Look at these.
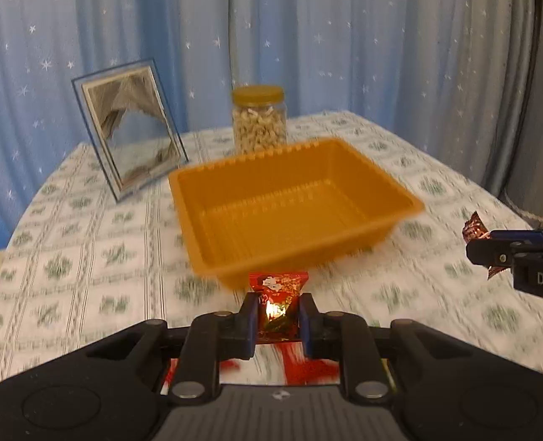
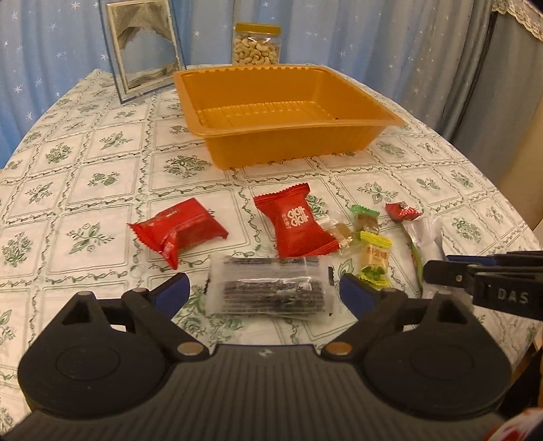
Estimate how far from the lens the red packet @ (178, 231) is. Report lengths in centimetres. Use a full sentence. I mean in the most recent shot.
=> From the lens, the red packet @ (178, 231) is about 16.9 cm away.
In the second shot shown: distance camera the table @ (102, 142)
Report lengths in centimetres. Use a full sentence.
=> The table @ (102, 142) has a depth from the camera of 29.4 cm.
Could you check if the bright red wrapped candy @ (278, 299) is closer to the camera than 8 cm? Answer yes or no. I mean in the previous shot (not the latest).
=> No.
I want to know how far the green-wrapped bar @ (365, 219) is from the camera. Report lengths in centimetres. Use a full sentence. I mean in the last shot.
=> Measured from the camera, the green-wrapped bar @ (365, 219) is 21.9 cm away.
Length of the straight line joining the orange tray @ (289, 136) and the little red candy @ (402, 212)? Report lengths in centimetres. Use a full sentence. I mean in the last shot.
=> The actual distance between the orange tray @ (289, 136) and the little red candy @ (402, 212) is close to 13.8 cm.
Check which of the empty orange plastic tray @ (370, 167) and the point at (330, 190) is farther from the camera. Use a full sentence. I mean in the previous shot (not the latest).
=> Of the empty orange plastic tray @ (370, 167) and the point at (330, 190), the camera is farther from the point at (330, 190).
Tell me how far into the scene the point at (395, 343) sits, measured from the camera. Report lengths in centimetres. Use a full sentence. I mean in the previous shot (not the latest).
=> The range from the camera to the point at (395, 343) is 8.4 cm.
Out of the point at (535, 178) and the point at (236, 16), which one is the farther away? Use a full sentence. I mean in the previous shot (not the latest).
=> Of the pair the point at (535, 178) and the point at (236, 16), the one farther out is the point at (535, 178).
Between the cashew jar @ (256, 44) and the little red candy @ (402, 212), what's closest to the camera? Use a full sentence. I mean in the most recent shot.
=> Looking at the cashew jar @ (256, 44) and the little red candy @ (402, 212), what sits nearer the lens is the little red candy.
